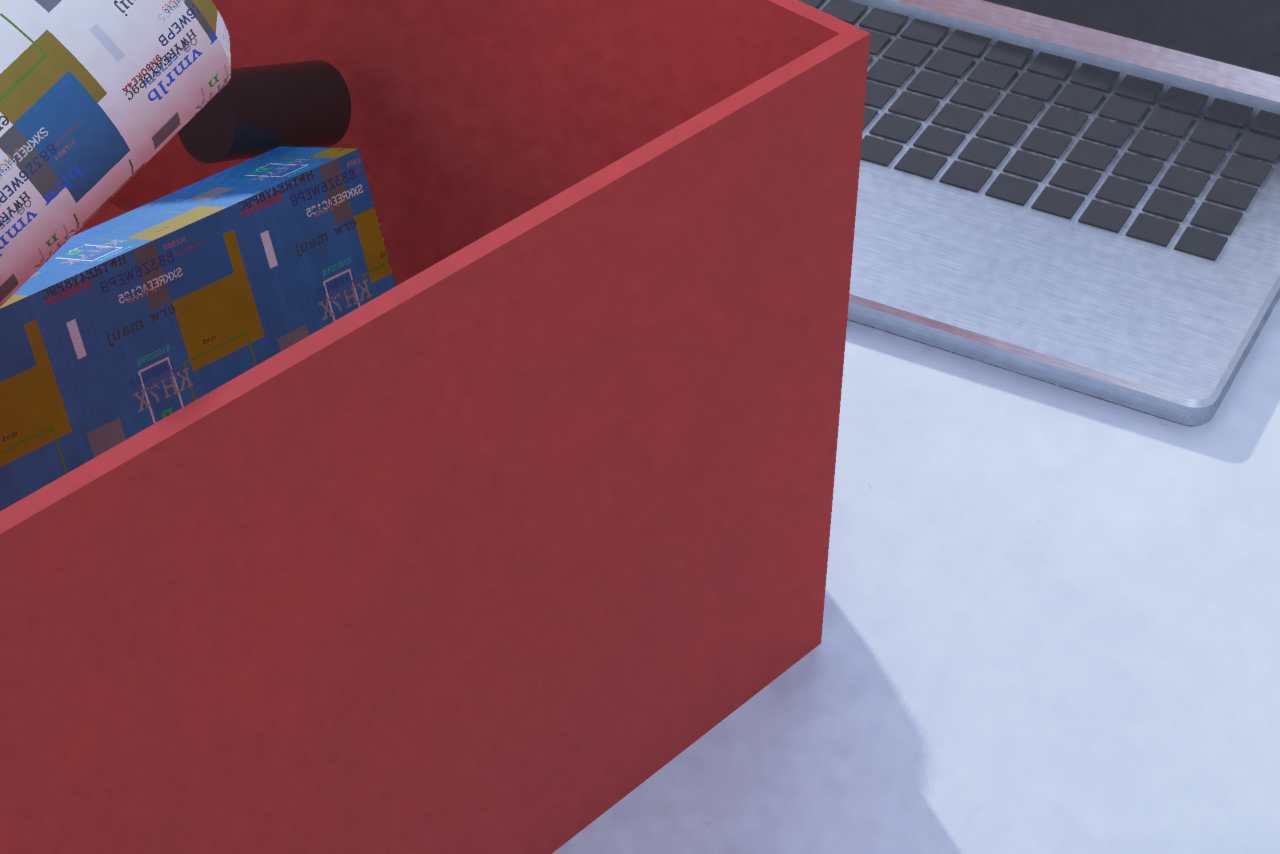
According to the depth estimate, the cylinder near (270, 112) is 763 mm from the camera.
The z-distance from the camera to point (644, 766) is 741 mm.
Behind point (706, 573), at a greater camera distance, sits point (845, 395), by 173 mm.
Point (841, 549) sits 827 mm from the camera.
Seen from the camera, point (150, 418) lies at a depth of 703 mm.
